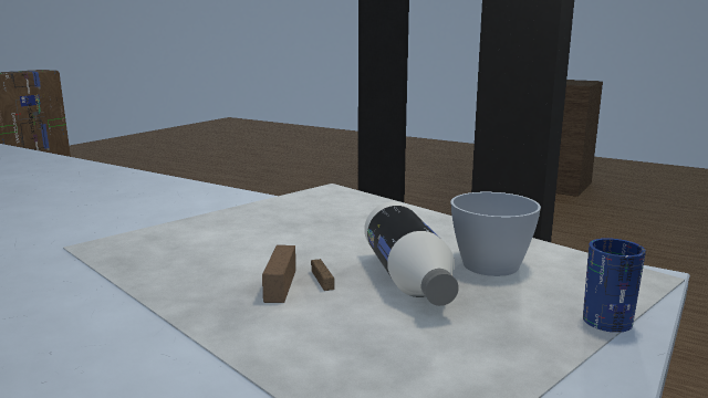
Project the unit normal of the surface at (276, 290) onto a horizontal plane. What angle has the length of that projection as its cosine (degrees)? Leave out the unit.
0

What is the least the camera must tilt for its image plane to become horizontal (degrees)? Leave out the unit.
74

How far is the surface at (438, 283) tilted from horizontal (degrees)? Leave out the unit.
89

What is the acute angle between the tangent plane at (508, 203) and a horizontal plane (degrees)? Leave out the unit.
82

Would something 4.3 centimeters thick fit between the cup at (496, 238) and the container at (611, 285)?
yes

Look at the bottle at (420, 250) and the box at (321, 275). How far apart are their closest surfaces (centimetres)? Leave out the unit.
5.1

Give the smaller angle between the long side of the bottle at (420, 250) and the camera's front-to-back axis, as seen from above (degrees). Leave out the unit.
12

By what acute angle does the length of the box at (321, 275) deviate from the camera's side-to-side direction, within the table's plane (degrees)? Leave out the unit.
72

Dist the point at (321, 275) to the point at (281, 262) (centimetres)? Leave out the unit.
4.2

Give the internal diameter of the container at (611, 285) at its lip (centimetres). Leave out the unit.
3.9

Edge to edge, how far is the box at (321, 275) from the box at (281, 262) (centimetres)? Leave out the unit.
1.6

